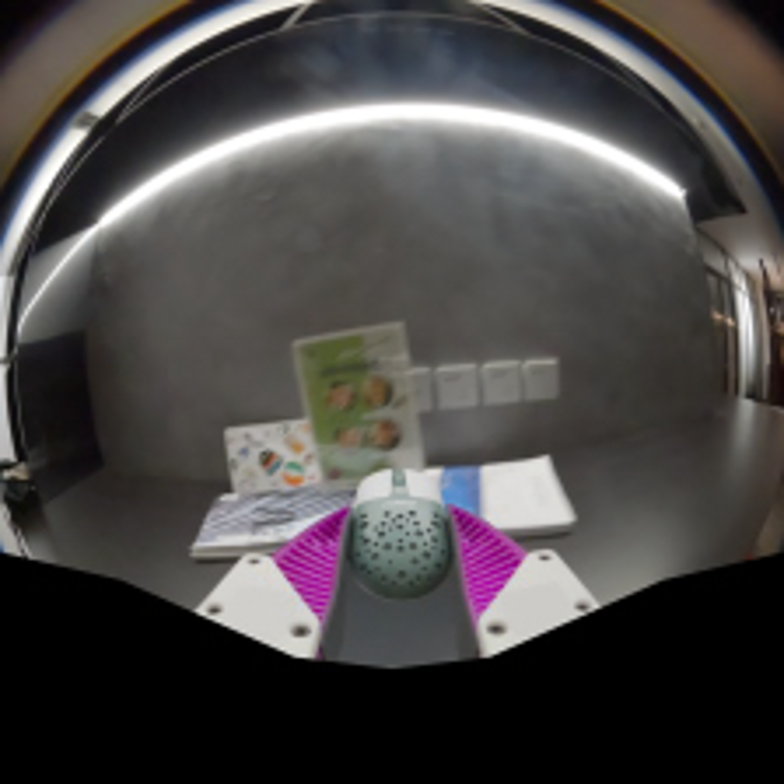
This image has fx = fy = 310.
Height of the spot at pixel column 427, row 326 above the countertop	32.4 centimetres.
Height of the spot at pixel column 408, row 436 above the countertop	11.5 centimetres.
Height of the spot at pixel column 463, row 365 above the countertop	23.4 centimetres.
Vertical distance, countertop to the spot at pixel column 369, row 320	34.7 centimetres.
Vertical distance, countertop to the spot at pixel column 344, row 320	35.3 centimetres.
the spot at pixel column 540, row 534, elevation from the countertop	0.0 centimetres.
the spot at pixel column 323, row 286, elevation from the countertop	43.2 centimetres.
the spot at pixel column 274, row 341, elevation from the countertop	32.7 centimetres.
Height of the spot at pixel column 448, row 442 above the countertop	6.9 centimetres.
